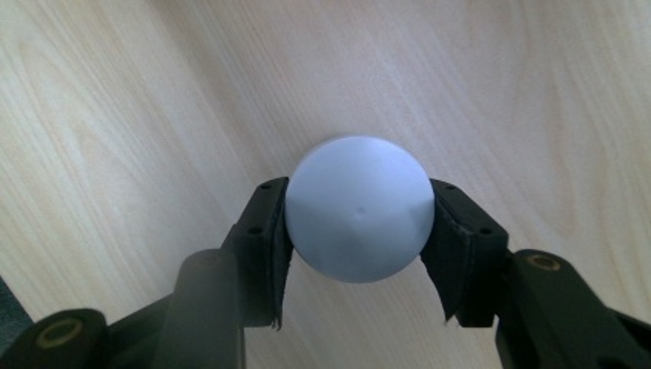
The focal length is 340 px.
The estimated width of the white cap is 0.038 m.
